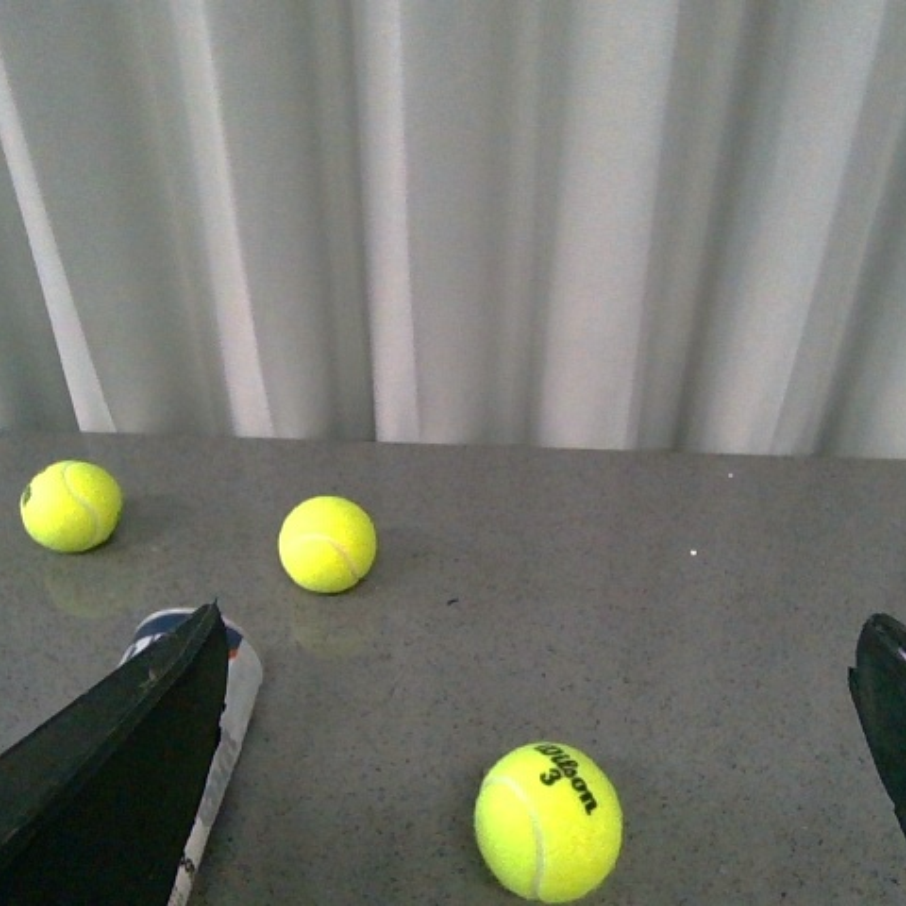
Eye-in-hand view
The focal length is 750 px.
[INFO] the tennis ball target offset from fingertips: Right: 0.025 m; down: 0.220 m; forward: 0.122 m
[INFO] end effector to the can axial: 0.240 m
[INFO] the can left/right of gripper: Left
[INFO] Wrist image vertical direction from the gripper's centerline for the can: Down
